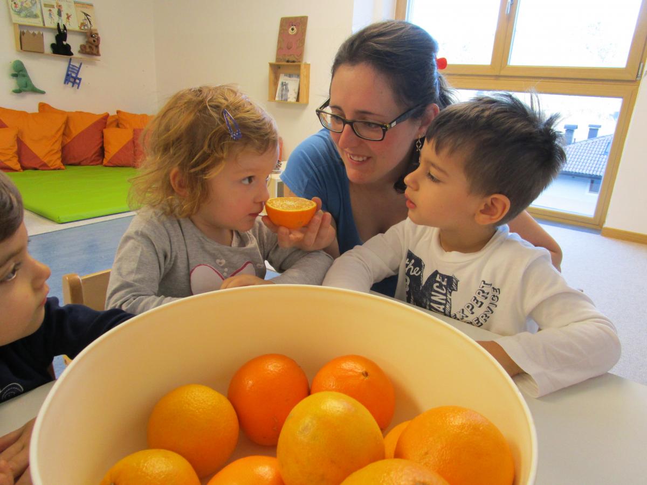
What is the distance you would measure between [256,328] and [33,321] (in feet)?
1.38

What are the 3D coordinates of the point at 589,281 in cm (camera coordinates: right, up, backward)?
(182, -27, -286)

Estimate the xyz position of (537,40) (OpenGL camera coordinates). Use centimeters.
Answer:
(196, 185, -382)

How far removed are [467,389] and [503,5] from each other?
434cm

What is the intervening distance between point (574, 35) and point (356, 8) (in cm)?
196

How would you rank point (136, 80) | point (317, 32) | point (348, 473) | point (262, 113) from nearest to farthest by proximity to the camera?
point (348, 473) → point (262, 113) → point (317, 32) → point (136, 80)

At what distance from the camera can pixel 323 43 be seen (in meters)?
4.18

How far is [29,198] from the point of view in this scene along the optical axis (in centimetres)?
335

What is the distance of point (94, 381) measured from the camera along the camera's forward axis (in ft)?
1.30

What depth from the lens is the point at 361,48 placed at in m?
1.05

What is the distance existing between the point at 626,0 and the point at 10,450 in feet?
15.3

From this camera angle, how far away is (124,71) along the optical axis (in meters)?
5.40

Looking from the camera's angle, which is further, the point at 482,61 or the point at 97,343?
the point at 482,61

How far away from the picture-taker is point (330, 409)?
14.4 inches

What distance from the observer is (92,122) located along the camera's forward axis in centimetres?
471

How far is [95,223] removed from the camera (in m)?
3.24

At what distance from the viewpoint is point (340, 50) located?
3.74 ft

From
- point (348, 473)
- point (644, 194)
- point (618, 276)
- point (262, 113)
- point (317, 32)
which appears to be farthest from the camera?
point (317, 32)

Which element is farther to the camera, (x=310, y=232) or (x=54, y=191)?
(x=54, y=191)

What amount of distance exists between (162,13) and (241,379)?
20.3ft

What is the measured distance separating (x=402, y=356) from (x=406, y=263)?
1.97 feet

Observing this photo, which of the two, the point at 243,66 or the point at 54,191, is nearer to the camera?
the point at 54,191

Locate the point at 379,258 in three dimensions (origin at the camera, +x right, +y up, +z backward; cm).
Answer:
(14, -4, -107)
